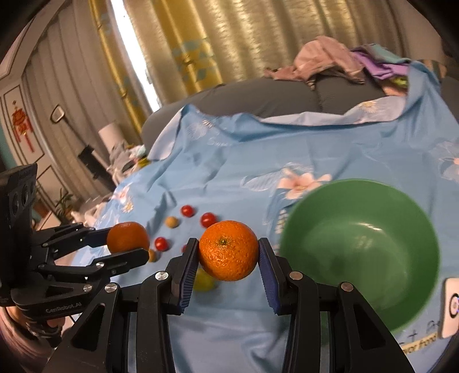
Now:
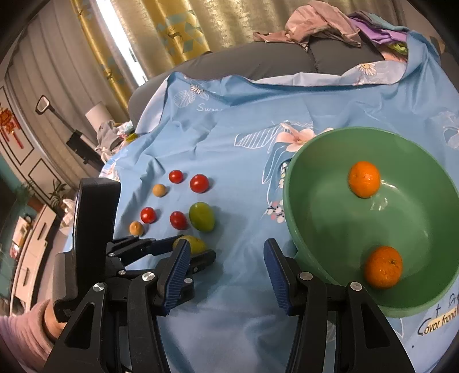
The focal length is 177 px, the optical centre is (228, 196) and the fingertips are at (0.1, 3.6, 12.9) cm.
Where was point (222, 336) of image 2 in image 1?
[224, 349]
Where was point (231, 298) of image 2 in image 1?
[233, 317]
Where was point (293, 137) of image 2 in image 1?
[294, 182]
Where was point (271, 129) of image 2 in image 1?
[274, 174]
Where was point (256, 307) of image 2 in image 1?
[254, 325]
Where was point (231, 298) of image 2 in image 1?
[233, 318]
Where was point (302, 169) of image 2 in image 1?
[301, 217]
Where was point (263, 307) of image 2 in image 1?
[260, 325]
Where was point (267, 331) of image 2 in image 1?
[263, 346]
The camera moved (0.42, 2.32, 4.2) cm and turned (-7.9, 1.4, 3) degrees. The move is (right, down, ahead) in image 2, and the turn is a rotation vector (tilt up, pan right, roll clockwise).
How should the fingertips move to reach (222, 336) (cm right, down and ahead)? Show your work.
Match in image 1: (224, 349)
Lens distortion: too large to triangulate
Estimated depth ≈ 13.2 cm
Right of the camera ≈ -0.6 cm
Down from the camera ≈ 13.5 cm
From the fingertips = (right, down, depth) - fingertips = (-0.6, 13.5, 13.2) - (0.1, 3.6, 12.9) = (-0.7, 9.9, 0.3) cm
Would the fingertips close on that exact spot? no
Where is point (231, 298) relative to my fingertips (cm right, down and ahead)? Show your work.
Match in image 1: (233, 317)
Lens distortion: too large to triangulate
Estimated depth ≈ 14.7 cm
Right of the camera ≈ 0.2 cm
Down from the camera ≈ 9.5 cm
From the fingertips = (right, down, depth) - fingertips = (0.2, 9.5, 14.7) - (0.1, 3.6, 12.9) = (0.1, 5.9, 1.8) cm
Would the fingertips close on that exact spot? no
